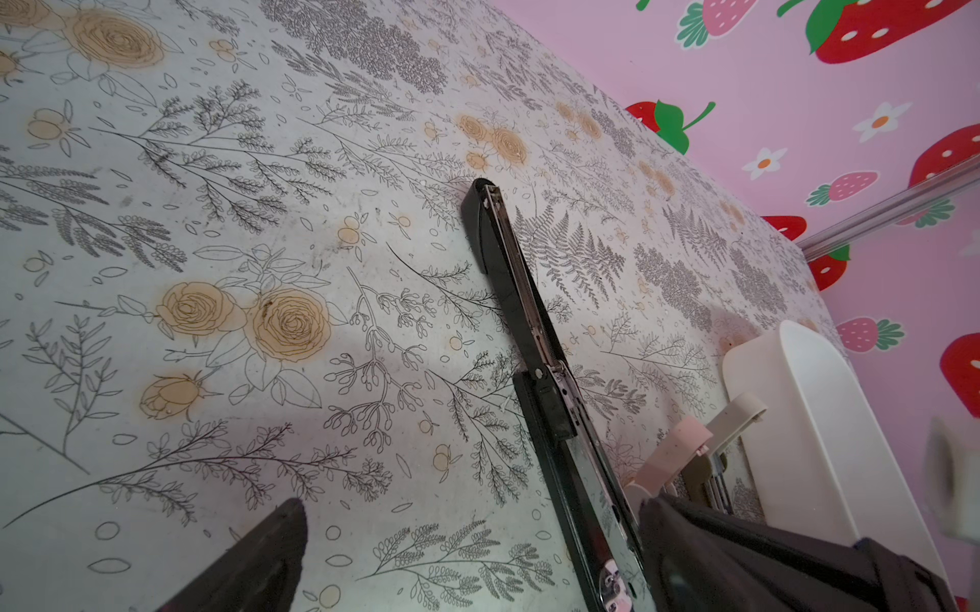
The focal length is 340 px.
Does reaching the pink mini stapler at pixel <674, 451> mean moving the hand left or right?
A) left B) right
B) right
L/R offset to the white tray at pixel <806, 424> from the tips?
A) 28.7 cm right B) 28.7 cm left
A) 28.7 cm right
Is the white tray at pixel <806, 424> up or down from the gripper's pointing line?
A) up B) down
B) down
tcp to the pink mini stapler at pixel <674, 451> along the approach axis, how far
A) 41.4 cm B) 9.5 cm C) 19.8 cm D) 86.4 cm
B) 9.5 cm
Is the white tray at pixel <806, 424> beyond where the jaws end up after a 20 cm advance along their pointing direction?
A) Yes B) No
B) No
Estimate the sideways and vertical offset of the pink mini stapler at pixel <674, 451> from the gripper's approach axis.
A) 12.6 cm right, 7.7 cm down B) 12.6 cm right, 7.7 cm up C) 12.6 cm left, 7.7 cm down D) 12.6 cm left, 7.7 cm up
A) 12.6 cm right, 7.7 cm down
